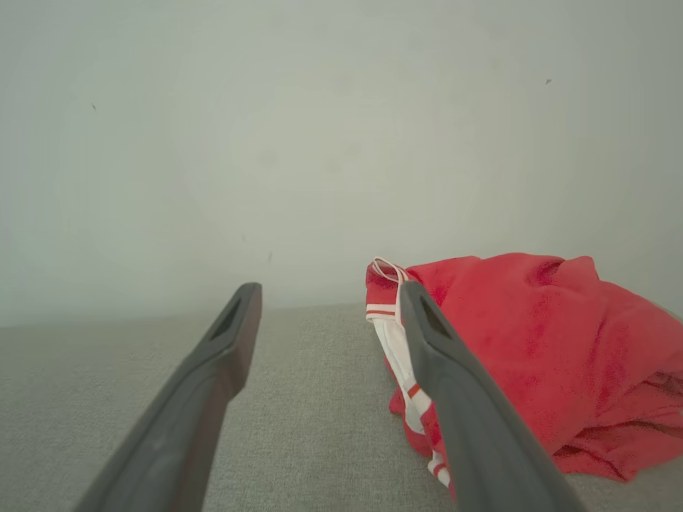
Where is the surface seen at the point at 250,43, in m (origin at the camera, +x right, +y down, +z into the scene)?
(-0.101, -0.236, 0.403)

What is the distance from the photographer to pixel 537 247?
1.532 ft

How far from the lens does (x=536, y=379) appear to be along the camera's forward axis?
16.7 centimetres

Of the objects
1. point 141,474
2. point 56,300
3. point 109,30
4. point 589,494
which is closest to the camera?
point 141,474

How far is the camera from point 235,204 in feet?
1.569

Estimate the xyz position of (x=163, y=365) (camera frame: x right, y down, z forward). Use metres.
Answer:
(-0.155, 0.094, 0.295)

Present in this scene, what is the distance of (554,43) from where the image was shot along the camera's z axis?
0.379 metres

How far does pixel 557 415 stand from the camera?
0.503 feet

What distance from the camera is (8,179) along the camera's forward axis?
48.9 centimetres

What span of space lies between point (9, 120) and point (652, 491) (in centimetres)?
73.3

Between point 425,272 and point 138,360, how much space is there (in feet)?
0.858

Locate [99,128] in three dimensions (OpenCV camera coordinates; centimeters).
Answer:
(-30.8, -16.3, 45.2)

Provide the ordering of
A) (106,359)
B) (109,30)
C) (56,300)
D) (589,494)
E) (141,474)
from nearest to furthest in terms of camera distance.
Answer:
(141,474) → (589,494) → (106,359) → (109,30) → (56,300)

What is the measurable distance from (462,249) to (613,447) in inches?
12.73

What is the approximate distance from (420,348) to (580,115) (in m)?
0.446

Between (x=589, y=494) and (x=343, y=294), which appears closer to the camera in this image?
(x=589, y=494)

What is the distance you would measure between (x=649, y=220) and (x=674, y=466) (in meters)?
0.372

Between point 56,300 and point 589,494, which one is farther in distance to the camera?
point 56,300

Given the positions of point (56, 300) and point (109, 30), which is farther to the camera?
point (56, 300)

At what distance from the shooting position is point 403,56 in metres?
0.397

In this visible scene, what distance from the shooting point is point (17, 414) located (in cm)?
25.3

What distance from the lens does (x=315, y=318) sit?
0.346 meters

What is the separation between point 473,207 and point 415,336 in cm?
40.2
